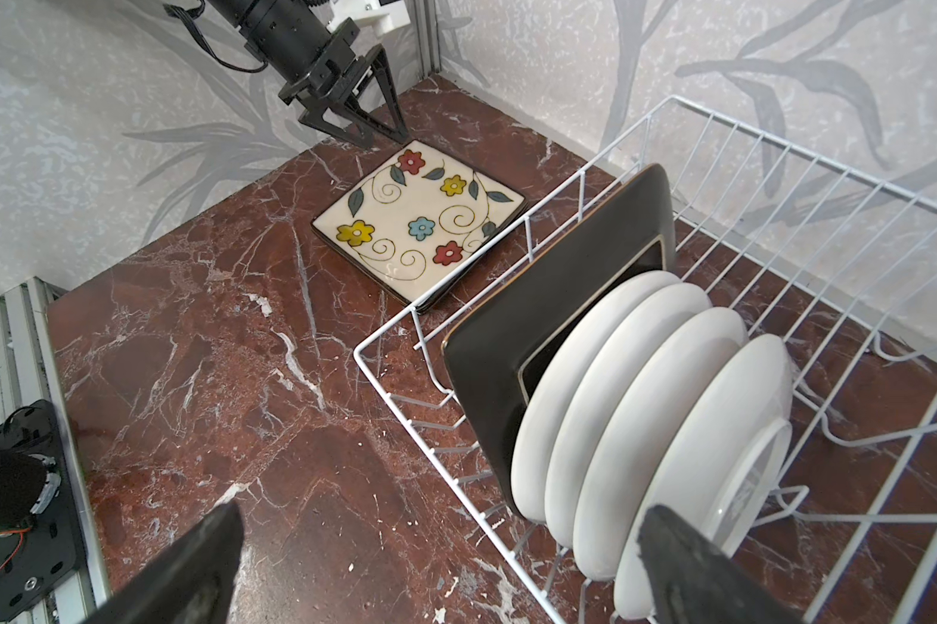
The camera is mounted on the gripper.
* **the black-backed square plate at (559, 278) left-right relation to gripper:** right
* **TCP to the black-backed square plate along tool axis:** 15.5 centimeters
